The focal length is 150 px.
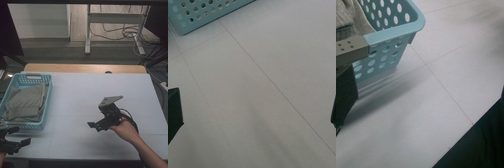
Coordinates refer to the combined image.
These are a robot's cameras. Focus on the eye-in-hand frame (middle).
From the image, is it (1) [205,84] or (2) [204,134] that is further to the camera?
(1) [205,84]

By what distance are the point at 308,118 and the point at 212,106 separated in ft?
0.409

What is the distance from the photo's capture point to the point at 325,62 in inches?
8.96

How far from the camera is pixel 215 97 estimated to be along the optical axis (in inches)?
8.31

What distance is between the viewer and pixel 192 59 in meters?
0.250

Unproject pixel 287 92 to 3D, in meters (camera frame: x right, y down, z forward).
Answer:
(0.047, 0.012, 0.208)

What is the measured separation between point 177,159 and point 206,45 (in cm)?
18.2

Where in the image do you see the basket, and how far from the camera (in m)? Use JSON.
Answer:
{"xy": [199, 13], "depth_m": 0.262}

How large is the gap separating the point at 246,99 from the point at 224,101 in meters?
0.031

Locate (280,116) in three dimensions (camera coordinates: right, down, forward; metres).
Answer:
(0.035, 0.041, 0.193)

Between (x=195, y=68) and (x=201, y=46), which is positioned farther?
(x=201, y=46)

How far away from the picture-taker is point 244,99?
0.680 feet

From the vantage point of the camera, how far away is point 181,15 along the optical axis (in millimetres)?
247

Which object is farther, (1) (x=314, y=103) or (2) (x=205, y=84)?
(2) (x=205, y=84)

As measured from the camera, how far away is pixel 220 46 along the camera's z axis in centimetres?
25.8

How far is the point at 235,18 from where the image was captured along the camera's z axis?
0.291m

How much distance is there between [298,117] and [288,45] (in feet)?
0.388

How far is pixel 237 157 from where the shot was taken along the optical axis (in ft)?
0.565
